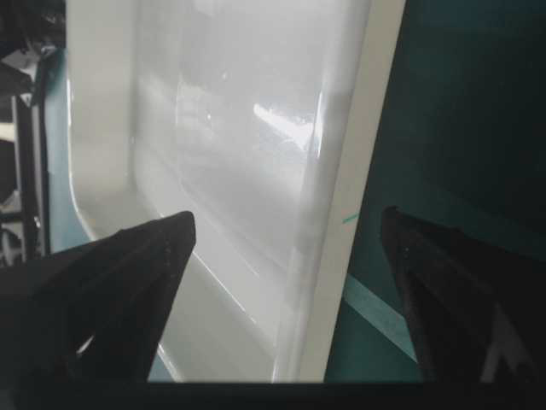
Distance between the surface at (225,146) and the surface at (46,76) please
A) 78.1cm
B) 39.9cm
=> B)
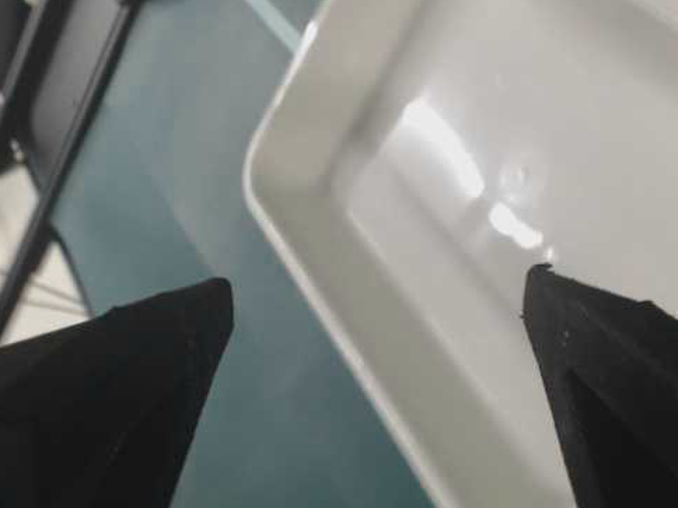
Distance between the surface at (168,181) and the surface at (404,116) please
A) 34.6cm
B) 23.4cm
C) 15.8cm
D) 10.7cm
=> B)
